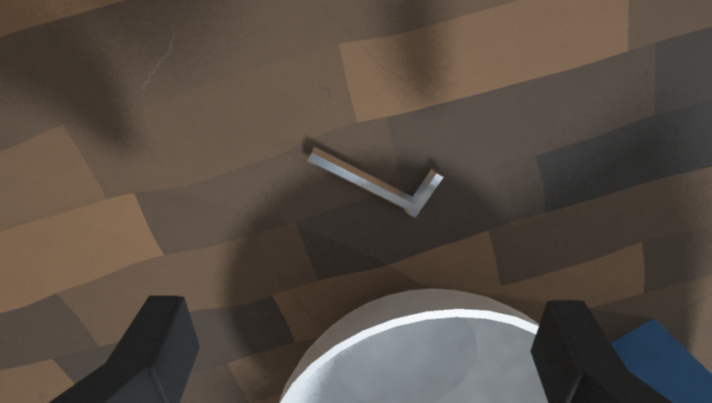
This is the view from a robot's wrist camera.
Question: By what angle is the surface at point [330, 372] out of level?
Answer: 38°

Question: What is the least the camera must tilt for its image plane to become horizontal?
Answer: 27°

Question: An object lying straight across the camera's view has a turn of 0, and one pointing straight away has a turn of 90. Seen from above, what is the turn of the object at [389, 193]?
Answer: 31°

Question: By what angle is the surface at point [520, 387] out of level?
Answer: 57°

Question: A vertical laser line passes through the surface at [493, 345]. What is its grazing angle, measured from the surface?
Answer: 52°

